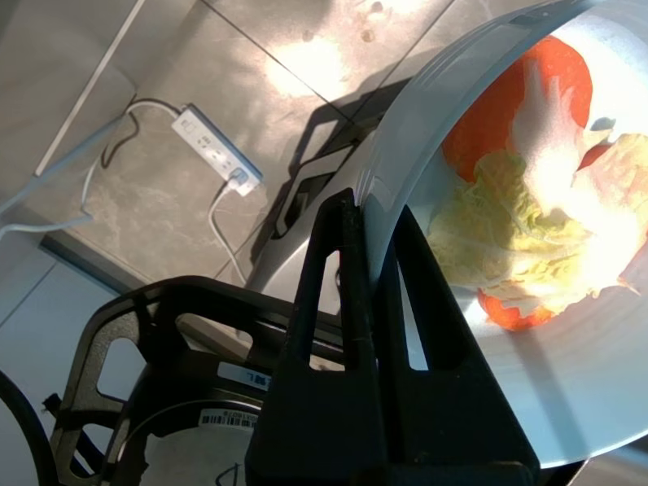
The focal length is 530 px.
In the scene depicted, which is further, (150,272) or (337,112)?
(150,272)

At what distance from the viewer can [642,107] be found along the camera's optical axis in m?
0.195

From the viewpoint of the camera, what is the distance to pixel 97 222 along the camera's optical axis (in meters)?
1.193

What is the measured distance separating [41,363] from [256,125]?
0.614m

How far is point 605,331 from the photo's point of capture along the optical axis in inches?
8.80

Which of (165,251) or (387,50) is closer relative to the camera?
(387,50)

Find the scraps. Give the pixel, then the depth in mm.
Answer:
(545,220), 189 mm

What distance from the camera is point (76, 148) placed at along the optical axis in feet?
2.607

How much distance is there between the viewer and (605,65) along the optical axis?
184 millimetres

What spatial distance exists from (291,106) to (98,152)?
0.381 meters

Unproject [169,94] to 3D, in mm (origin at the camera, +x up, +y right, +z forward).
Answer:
(297, -309, 1042)

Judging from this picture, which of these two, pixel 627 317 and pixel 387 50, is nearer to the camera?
pixel 627 317

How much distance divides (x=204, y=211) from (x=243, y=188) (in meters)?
0.120

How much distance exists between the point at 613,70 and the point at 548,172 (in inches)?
1.73

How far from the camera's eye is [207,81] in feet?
3.375

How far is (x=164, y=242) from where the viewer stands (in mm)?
1210

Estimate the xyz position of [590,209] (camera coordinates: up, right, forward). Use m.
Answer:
(0.013, 0.100, 0.197)

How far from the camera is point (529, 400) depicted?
216 millimetres
